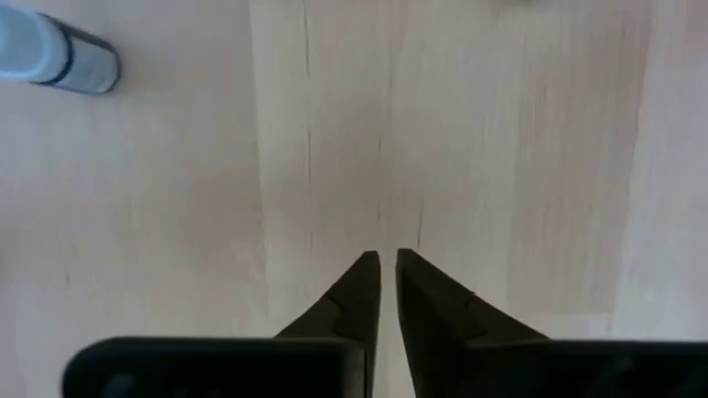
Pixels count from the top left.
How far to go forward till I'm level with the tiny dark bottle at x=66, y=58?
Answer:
0.007 m
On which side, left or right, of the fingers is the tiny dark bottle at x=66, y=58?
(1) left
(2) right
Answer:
(1) left
